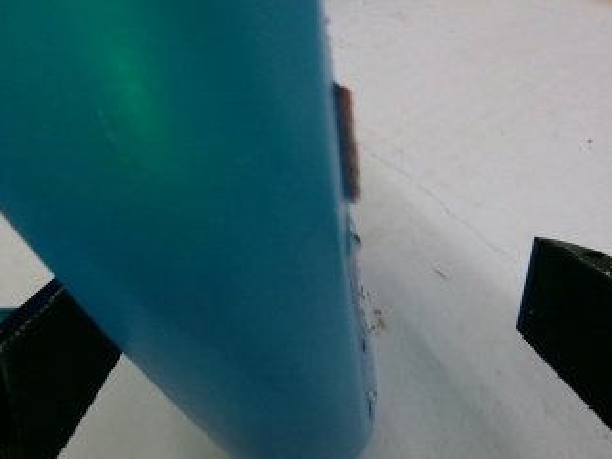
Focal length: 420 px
| sensor-to-point (538, 362) distance | 13.6 cm |
| more remote of point (467, 167) and point (561, 329) | Point (467, 167) |
| viewer distance to point (536, 402) | 12.8 cm |
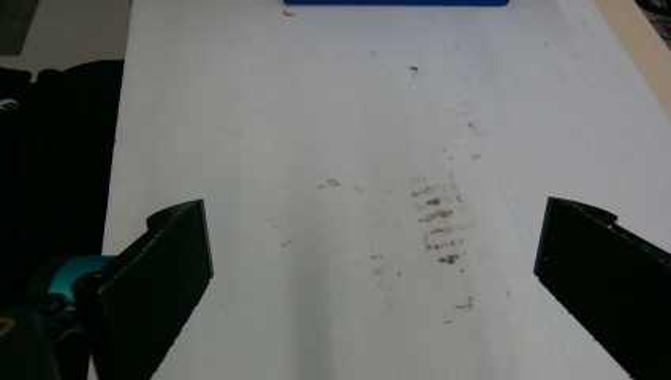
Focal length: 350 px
| sensor-to-point (578, 32) distance | 36.5 cm |
| more remote of point (241, 281) and point (581, 95) | Point (581, 95) |
| viewer distance to point (92, 56) | 121.0 cm |
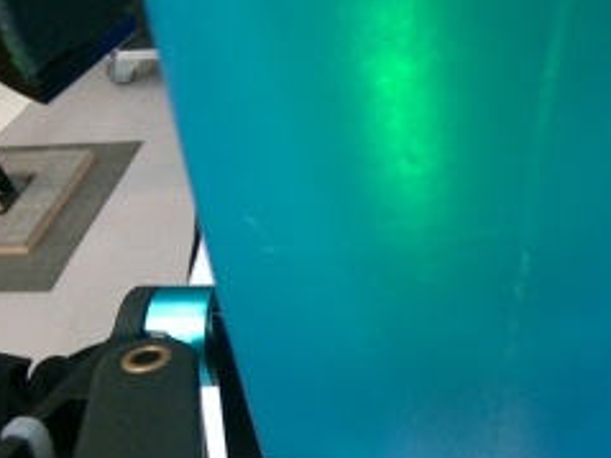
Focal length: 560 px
| sensor-to-point (106, 113) distance | 219.4 cm |
| more remote of point (336, 379) and point (149, 272) | Point (149, 272) |
| viewer distance to point (389, 126) | 4.1 cm |
